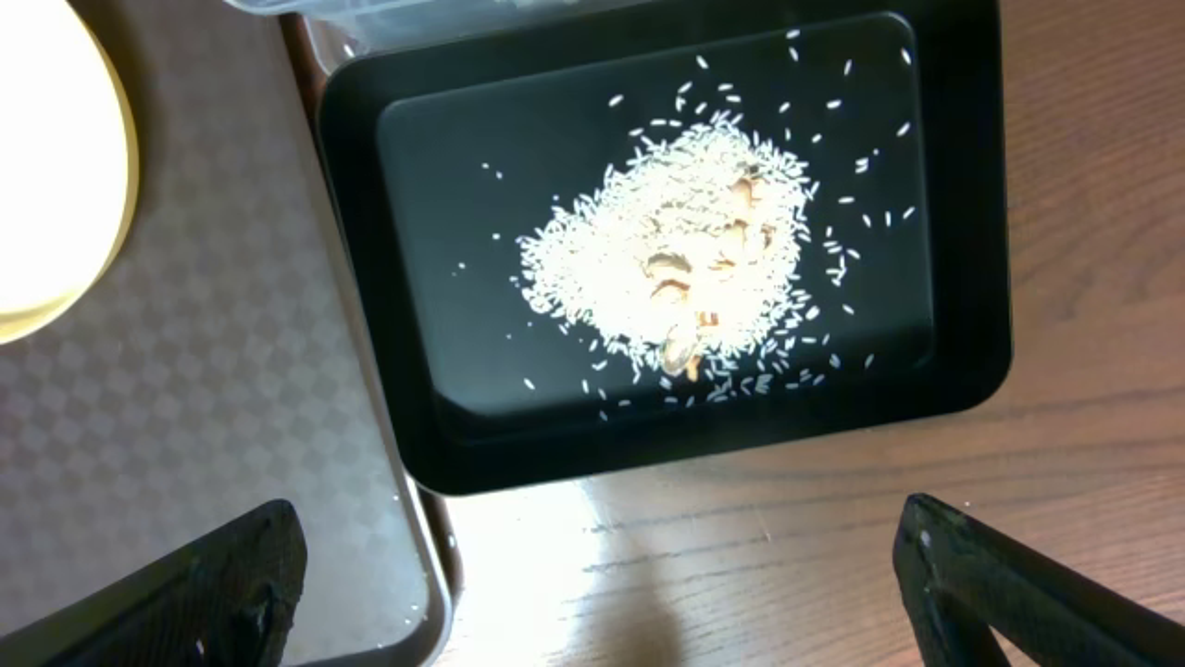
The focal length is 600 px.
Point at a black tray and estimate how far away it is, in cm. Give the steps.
Position in the image: (471, 128)
Endpoints: (357, 283), (1002, 173)
Apparent span = √((1002 − 357)² + (283 − 173)²) = 654 px
Actual span ≈ 28.0 cm
Distance from the camera = focal length × actual span / apparent span = 600 × 28.0 / 654 = 25.7 cm
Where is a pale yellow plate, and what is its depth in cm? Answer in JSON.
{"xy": [67, 130], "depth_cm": 27.1}
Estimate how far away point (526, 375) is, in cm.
29.9
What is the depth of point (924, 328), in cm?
29.8
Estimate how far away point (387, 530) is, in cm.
31.4
